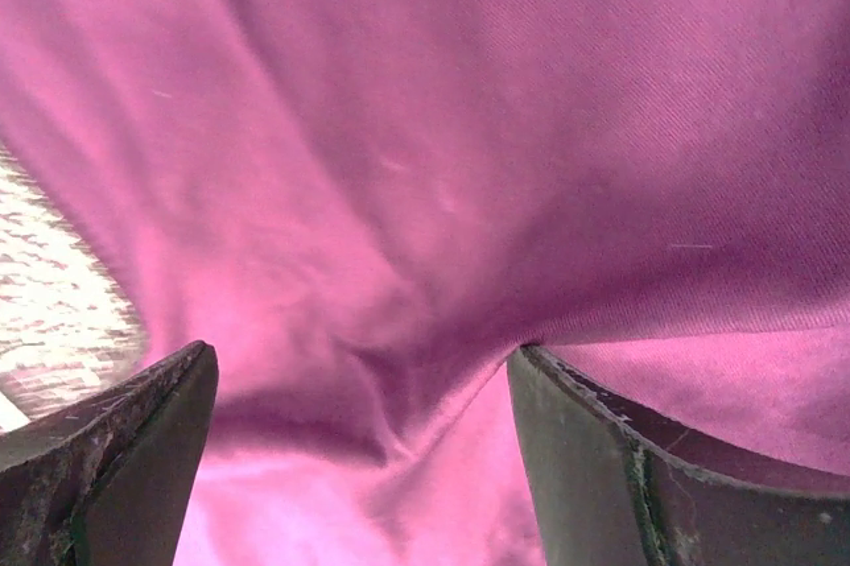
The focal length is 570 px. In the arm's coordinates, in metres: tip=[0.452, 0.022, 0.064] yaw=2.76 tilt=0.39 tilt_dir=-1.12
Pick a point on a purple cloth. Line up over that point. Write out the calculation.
Purple cloth: pixel (401, 161)
Going straight down, the gripper lands at: (399, 267)
Error right in the picture: about 0.000 m
Error up in the picture: about 0.035 m
Picture right, in the arm's axes = (cos(yaw), sin(yaw)) = (cos(2.76), sin(2.76)) = (-0.928, 0.372)
Picture up, in the arm's axes = (-sin(yaw), cos(yaw)) = (-0.372, -0.928)
Move = error right * picture right + error up * picture up = 0.000 * (-0.928, 0.372) + 0.035 * (-0.372, -0.928) = (-0.013, -0.032) m
New position = tip + move = (0.452, 0.022) + (-0.013, -0.032) = (0.439, -0.010) m
Distance to move = sqrt((-0.013)^2 + (-0.032)^2) = 0.035 m
Lined up to begin with (within 0.02 m)? 0.035 >= 0.02, so no
